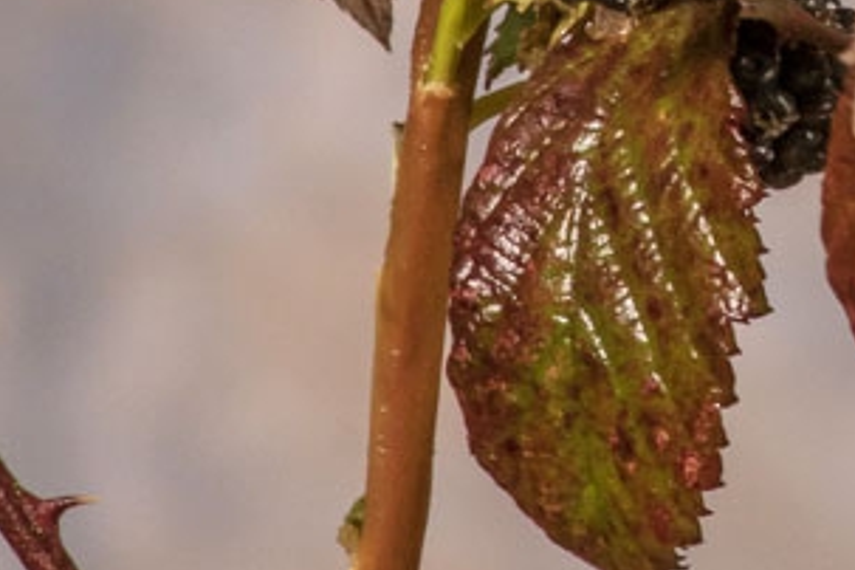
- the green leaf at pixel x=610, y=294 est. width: 2.0 centimetres
